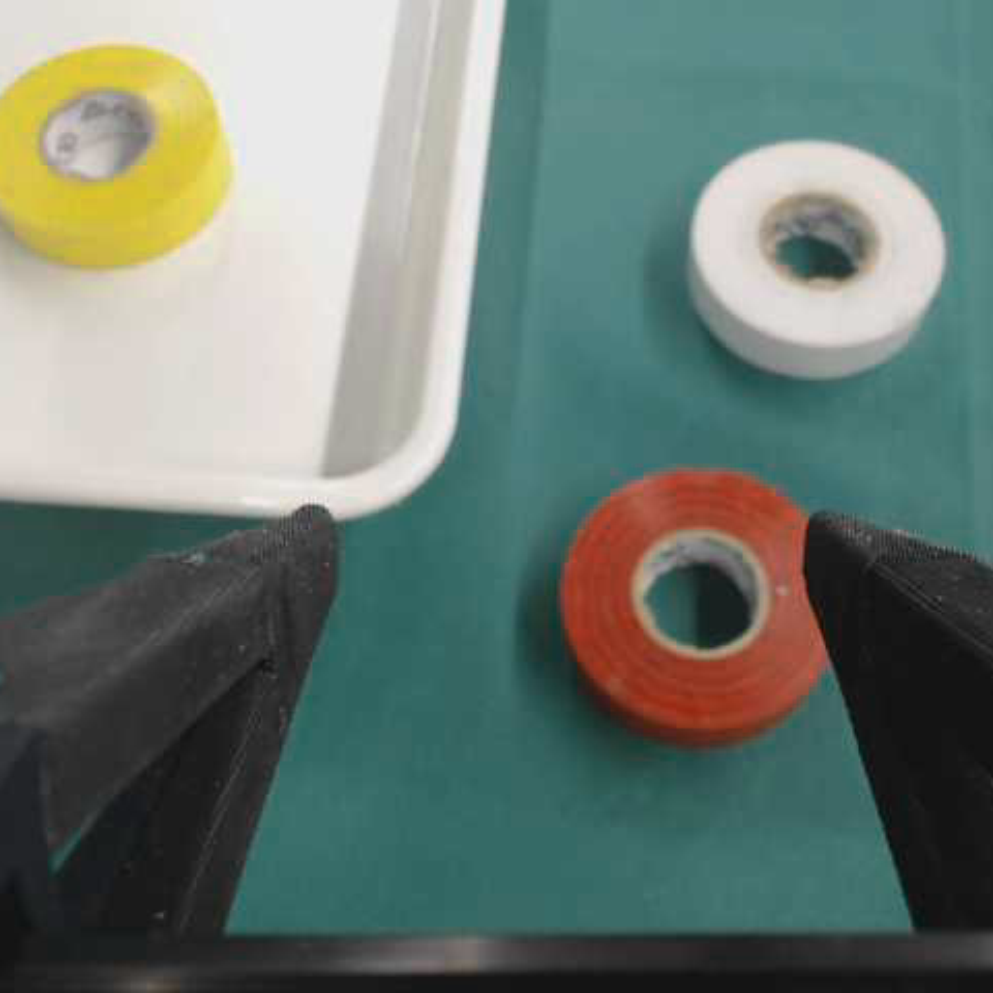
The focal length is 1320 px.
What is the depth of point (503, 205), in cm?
42.8
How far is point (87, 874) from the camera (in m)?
0.124
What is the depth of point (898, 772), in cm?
13.6
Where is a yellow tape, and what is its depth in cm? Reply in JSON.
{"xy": [106, 164], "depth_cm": 42.2}
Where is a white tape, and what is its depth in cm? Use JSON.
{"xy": [818, 243], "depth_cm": 42.1}
